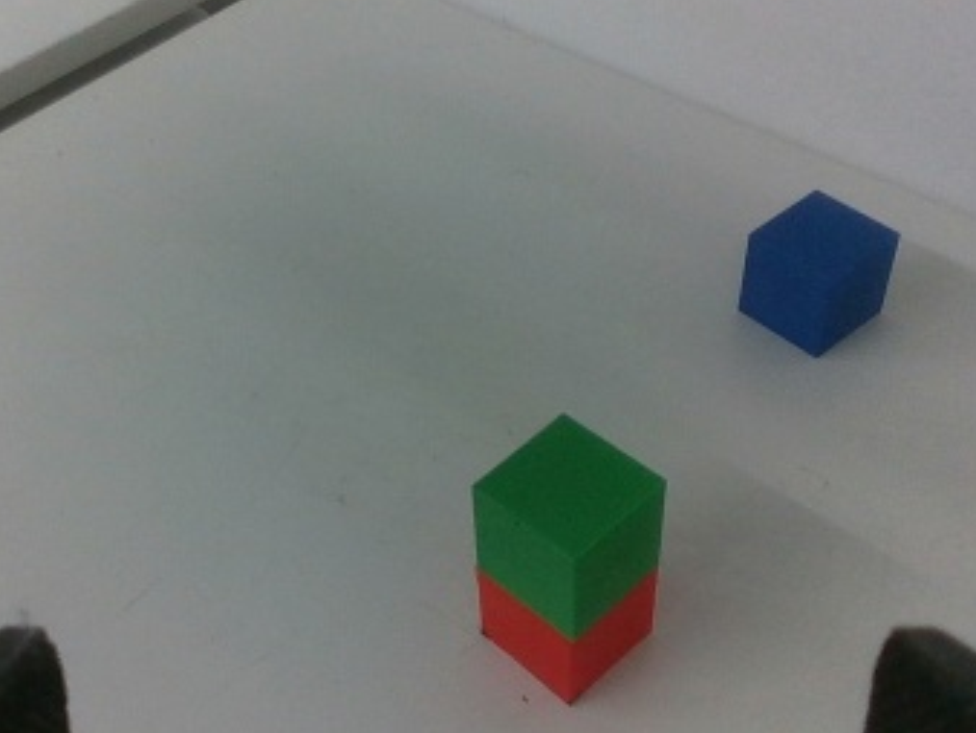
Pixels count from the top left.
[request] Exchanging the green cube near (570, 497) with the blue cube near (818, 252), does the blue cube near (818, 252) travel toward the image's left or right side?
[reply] left
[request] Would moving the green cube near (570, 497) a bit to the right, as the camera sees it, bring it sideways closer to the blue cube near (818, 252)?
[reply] yes
